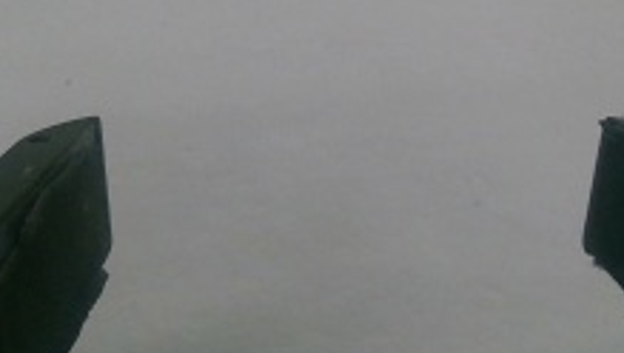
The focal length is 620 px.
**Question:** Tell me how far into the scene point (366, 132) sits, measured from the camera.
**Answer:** 17.1 centimetres.

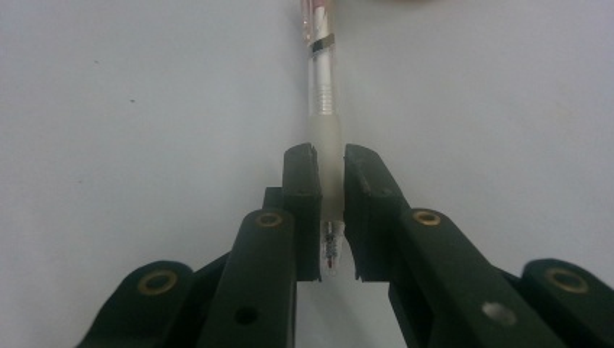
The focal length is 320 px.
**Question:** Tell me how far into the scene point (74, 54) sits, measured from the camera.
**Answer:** 14.2 centimetres.

